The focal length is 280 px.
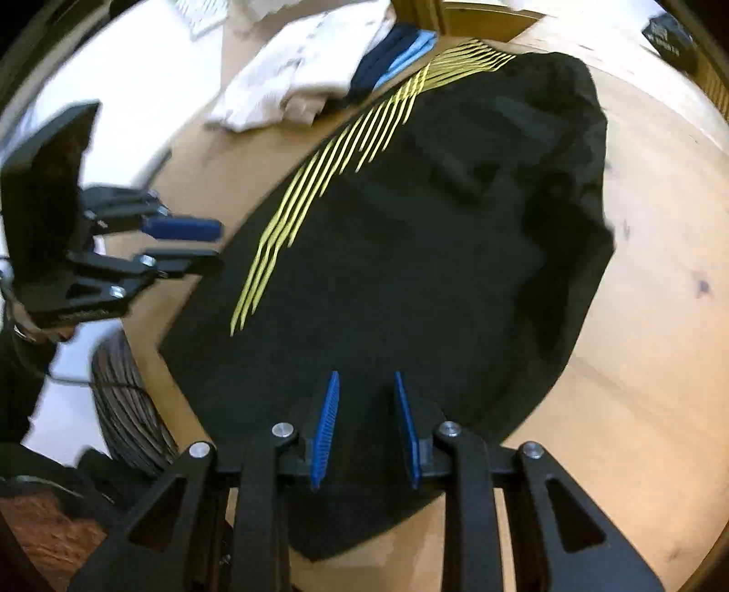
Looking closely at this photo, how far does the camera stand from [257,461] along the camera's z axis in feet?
0.206

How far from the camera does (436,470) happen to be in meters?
0.065

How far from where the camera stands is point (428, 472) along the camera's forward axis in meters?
0.065

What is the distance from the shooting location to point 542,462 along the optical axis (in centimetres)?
5.8
